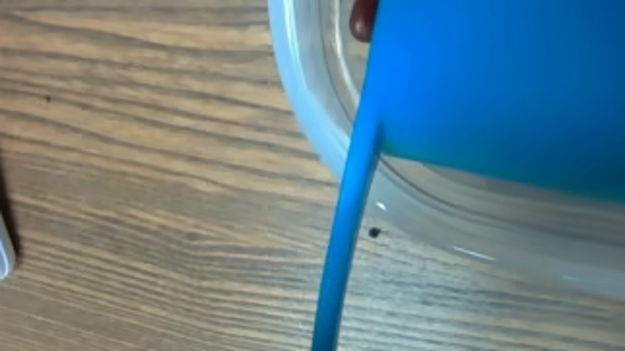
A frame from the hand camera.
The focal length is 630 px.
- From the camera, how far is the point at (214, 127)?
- Maybe 20.3 cm.
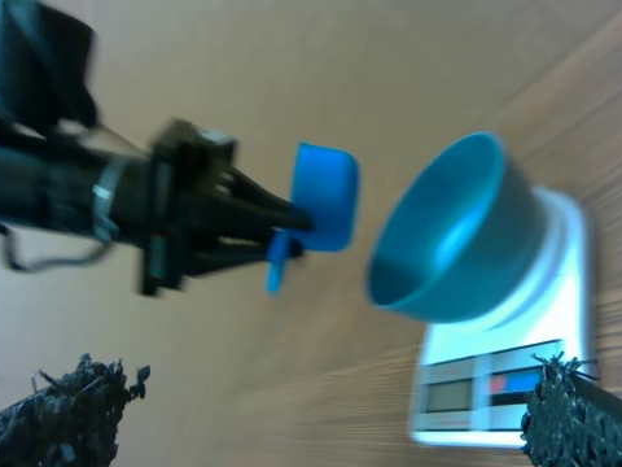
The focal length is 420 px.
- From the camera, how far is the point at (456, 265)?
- Maybe 27.4 cm.
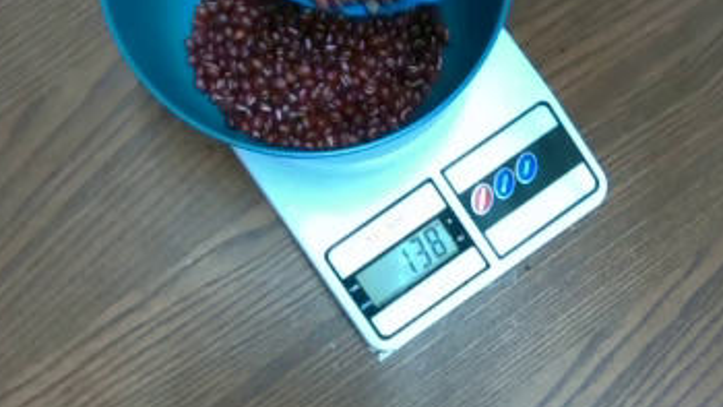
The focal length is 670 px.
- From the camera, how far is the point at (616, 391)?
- Maybe 35.2 cm.
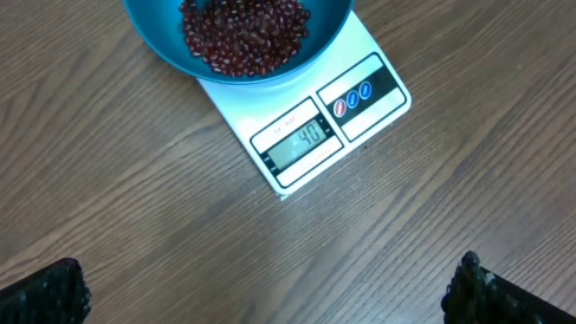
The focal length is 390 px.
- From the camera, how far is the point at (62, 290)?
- Maybe 8.6 cm.
